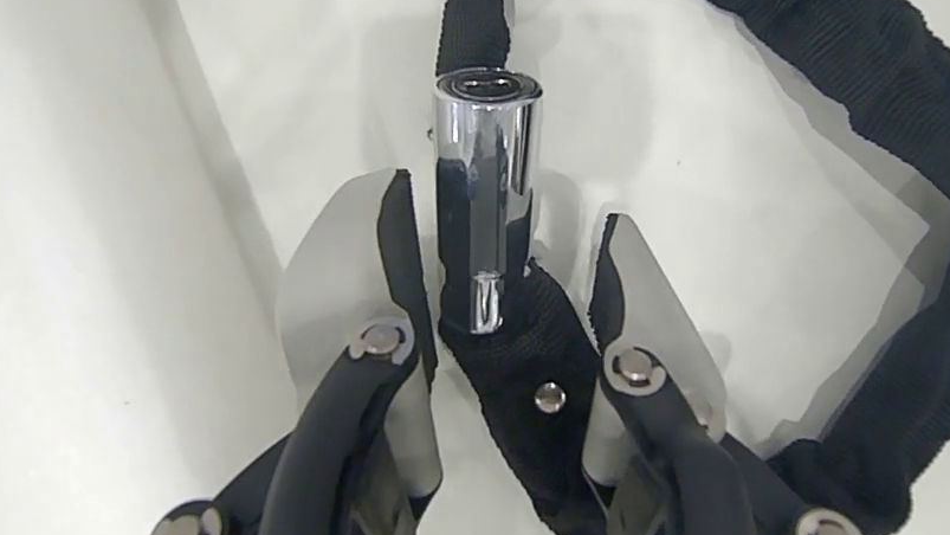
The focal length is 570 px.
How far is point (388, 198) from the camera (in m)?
0.104
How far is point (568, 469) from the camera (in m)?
0.117
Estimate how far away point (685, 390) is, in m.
0.089
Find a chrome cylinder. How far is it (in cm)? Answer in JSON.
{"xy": [484, 198], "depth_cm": 9.9}
